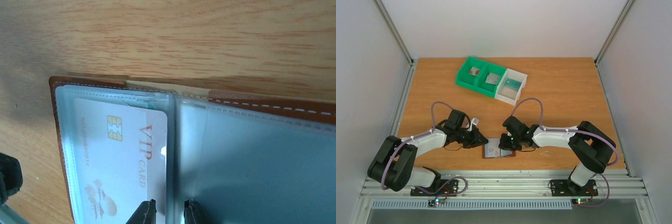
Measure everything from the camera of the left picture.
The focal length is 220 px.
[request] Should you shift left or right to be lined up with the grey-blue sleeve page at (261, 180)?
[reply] Right
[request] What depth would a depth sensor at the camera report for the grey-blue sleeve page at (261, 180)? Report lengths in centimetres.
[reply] 7.2 cm
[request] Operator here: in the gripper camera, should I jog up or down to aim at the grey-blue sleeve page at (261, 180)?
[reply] Up
